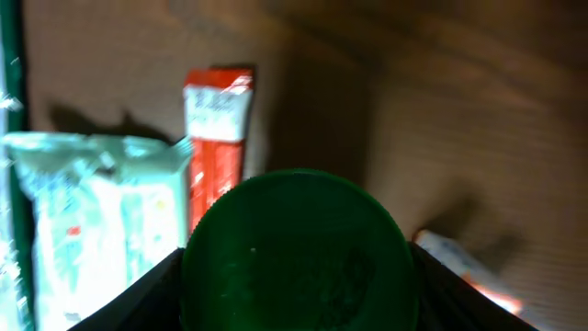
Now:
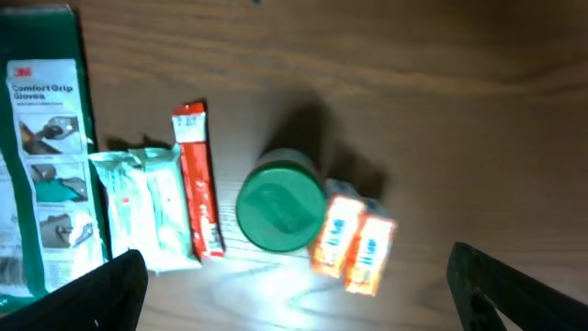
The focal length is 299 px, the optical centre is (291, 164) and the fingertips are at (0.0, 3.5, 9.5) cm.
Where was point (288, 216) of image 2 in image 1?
out of view
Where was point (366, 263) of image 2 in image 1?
out of view
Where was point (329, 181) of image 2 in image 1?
[424, 236]
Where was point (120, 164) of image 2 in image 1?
[72, 162]
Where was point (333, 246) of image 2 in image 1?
out of view
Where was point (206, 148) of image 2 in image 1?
[241, 154]
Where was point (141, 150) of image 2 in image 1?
[118, 140]
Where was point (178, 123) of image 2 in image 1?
[197, 102]
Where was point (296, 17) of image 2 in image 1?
out of view
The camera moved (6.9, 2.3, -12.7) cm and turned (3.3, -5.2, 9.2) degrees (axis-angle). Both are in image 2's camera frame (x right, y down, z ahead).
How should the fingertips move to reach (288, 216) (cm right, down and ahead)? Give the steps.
In image 1: out of view, so can't triangulate
Depth: about 21.0 cm
Right of the camera = (x - centre x) * depth / focal length = (288 - 291) * 21.0 / 299 = -0.2 cm
Down from the camera = (y - centre y) * depth / focal length = (216 - 164) * 21.0 / 299 = 3.7 cm
From the fingertips = (right, down, depth) - fingertips = (-0.2, 3.7, 21.0) - (0.0, 3.5, 9.5) = (-0.2, 0.2, 11.5) cm
Between the fingers? no
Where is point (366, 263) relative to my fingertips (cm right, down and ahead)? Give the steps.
In image 1: out of view, so can't triangulate
Depth: about 25.5 cm
Right of the camera = (x - centre x) * depth / focal length = (366 - 291) * 25.5 / 299 = 6.4 cm
Down from the camera = (y - centre y) * depth / focal length = (263 - 164) * 25.5 / 299 = 8.4 cm
From the fingertips = (right, down, depth) - fingertips = (6.4, 8.4, 25.5) - (0.0, 3.5, 9.5) = (6.4, 4.9, 16.0) cm
Between the fingers? no
